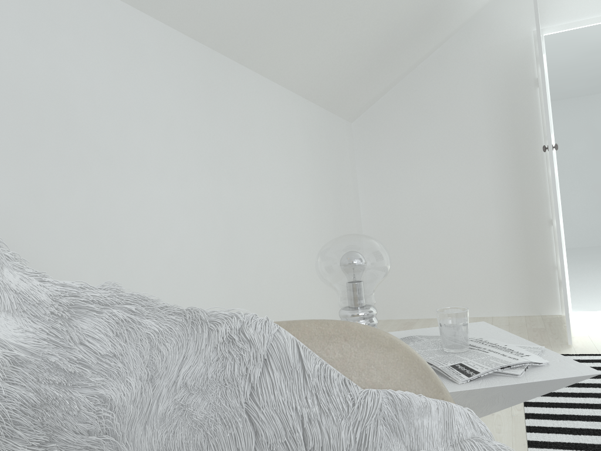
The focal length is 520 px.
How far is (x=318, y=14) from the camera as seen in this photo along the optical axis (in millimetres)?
2530

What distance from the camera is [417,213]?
13.5 feet

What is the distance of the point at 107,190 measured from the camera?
157 cm

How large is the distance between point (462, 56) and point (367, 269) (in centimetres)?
327

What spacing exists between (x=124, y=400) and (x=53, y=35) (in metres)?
1.16

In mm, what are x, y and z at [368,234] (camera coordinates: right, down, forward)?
(555, 74, 4260)

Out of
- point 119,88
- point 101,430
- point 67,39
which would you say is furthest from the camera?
point 119,88

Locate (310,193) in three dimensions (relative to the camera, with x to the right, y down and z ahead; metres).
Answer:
(0.06, -0.20, 3.20)

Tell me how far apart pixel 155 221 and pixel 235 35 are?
0.97 m

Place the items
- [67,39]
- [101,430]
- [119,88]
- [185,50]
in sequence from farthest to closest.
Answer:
1. [185,50]
2. [119,88]
3. [67,39]
4. [101,430]

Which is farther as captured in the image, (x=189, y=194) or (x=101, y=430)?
(x=189, y=194)

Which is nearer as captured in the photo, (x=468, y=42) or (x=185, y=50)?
(x=185, y=50)

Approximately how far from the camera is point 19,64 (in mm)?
1317

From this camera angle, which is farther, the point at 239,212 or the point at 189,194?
the point at 239,212

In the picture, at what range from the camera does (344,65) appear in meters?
3.22

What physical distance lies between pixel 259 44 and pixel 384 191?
2048mm

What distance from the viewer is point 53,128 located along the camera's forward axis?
4.60 feet

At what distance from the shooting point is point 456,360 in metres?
1.01

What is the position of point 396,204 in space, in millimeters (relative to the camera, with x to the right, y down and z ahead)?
(768, -167, 4165)

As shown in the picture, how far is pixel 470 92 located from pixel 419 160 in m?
0.62

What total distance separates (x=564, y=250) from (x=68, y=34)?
346 cm

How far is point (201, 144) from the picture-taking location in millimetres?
2090

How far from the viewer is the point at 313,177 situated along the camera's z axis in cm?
329
